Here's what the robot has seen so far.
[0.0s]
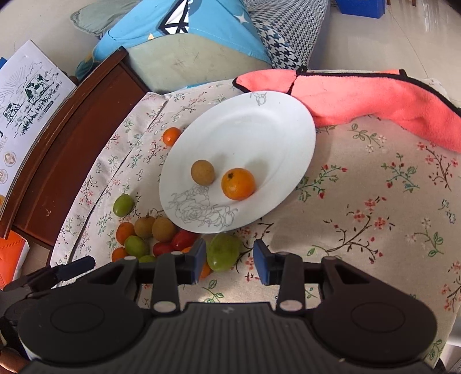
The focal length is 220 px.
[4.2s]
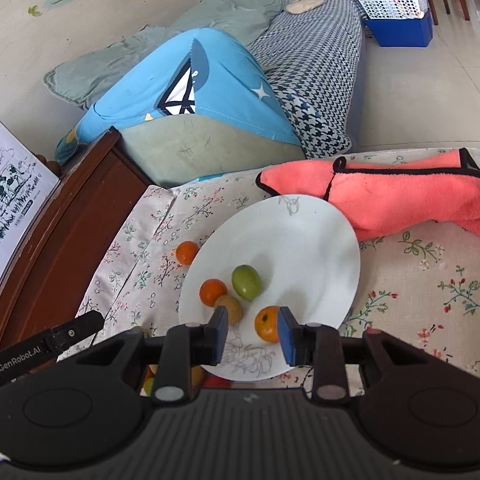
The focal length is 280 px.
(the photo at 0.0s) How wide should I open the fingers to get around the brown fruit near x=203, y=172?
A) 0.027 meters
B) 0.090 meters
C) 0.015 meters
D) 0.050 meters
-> A) 0.027 meters
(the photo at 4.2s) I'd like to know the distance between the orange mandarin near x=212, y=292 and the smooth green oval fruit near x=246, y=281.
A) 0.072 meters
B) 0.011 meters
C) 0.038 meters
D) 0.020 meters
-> C) 0.038 meters
